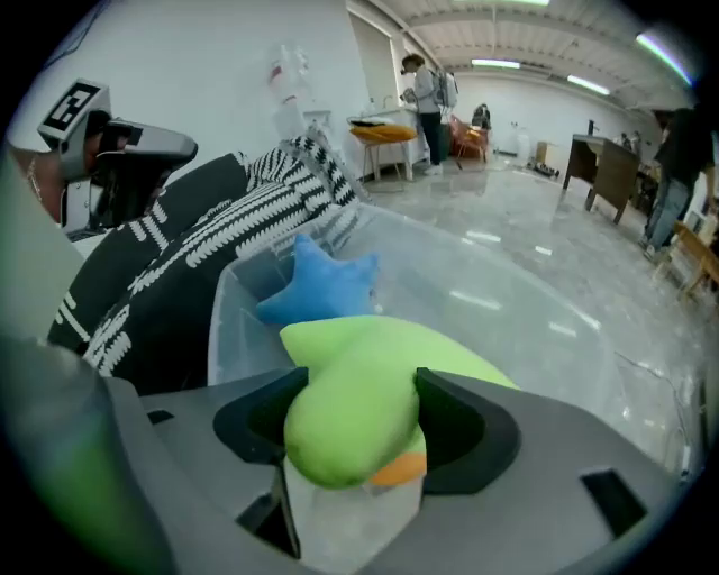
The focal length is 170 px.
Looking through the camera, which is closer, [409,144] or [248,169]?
[248,169]

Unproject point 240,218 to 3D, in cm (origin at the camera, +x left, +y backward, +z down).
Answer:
(34.1, -40.6, -19.9)

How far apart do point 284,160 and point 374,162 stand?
1.581m

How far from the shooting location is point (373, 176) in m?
1.896

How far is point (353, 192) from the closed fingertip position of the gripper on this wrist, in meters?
0.682

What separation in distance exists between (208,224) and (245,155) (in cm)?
73.6

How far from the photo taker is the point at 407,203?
3.731 feet

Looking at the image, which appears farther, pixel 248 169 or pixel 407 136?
pixel 407 136

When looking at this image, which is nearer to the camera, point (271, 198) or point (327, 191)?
point (271, 198)

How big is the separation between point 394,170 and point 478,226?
70.90 inches

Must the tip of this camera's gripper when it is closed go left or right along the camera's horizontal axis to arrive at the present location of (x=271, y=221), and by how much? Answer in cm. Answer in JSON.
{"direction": "left", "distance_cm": 26.3}

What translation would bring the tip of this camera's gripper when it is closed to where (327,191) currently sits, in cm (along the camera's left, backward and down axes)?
(12.1, -48.6, -42.3)

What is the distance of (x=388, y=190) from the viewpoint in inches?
57.45

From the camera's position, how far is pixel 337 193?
0.605 metres

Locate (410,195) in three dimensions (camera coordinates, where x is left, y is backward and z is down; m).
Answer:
(-0.403, -1.252, -0.749)

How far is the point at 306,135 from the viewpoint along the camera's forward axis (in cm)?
47.8

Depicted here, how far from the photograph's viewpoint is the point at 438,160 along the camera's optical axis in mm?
1602

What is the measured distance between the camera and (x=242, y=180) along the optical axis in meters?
0.734

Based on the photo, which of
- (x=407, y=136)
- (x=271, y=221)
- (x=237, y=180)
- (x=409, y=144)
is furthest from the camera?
(x=409, y=144)

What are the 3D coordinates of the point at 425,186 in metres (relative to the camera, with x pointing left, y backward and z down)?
(-0.597, -1.389, -0.941)

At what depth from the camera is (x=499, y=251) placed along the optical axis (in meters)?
0.625

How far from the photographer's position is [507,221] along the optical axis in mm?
777

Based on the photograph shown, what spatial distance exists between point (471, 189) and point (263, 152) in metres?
1.658

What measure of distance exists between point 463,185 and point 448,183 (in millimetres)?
145

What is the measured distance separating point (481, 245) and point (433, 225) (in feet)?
0.942

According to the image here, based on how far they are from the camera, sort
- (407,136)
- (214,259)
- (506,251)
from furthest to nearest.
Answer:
(407,136) → (506,251) → (214,259)
